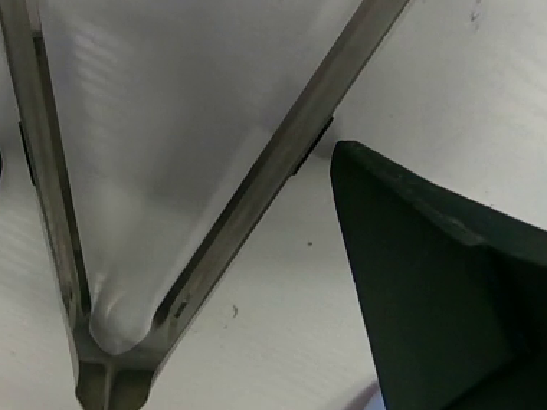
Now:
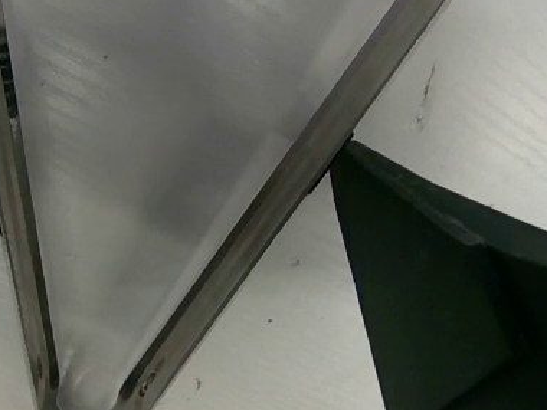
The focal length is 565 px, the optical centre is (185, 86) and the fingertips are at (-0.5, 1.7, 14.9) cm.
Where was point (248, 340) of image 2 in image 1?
[285, 266]
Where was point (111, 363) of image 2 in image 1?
[144, 288]
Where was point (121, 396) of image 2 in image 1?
[155, 323]
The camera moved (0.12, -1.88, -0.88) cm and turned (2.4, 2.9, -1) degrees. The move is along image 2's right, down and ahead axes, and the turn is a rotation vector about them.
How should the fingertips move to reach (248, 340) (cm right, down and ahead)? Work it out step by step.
Match in image 1: (285, 266)
Lens distortion: small
Without the rotation = (285, 266) rotated by (-2.4, -2.9, 1) degrees = (254, 292)
Shift in y = 292 − 340 = -48 px
Pixels from centre = 292 − 86 = 206 px
Depth = (focal length × move down − pixels from centre × move ahead) ÷ shift = (565 × (-1.88) − 206 × (-0.88)) ÷ (-48) = (-1062.2 − (-181.28)) ÷ (-48) = -880.92 ÷ (-48) = 18.4 cm
Right of the camera = (x − centre x) × depth ÷ focal length = (248 − 185) × 18.4 ÷ 565 = 2.1 cm
Down from the camera = (y − centre y) × depth ÷ focal length = (340 − 86) × 18.4 ÷ 565 = 8.3 cm
From the fingertips = (right, down, depth) − fingertips = (2.1, 8.3, 18.4) − (-0.5, 1.7, 14.9) = (2.6, 6.6, 3.5) cm
Would closing now pinch that exact spot? no
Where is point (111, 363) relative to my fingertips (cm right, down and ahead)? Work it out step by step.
Match in image 1: (144, 288)
Lens distortion: small
Without the rotation = (144, 288) rotated by (-2.4, -2.9, 1) degrees = (110, 315)
Shift in y = 315 − 363 = -48 px
Pixels from centre = 315 − 86 = 229 px
Depth = (focal length × move down − pixels from centre × move ahead) ÷ shift = (565 × (-1.88) − 229 × (-0.88)) ÷ (-48) = (-1062.2 − (-201.52)) ÷ (-48) = -860.68 ÷ (-48) = 17.9 cm
Right of the camera = (x − centre x) × depth ÷ focal length = (111 − 185) × 17.9 ÷ 565 = -2.3 cm
Down from the camera = (y − centre y) × depth ÷ focal length = (363 − 86) × 17.9 ÷ 565 = 8.8 cm
From the fingertips = (right, down, depth) − fingertips = (-2.3, 8.8, 17.9) − (-0.5, 1.7, 14.9) = (-1.8, 7.1, 3.0) cm
Would closing now pinch that exact spot? no
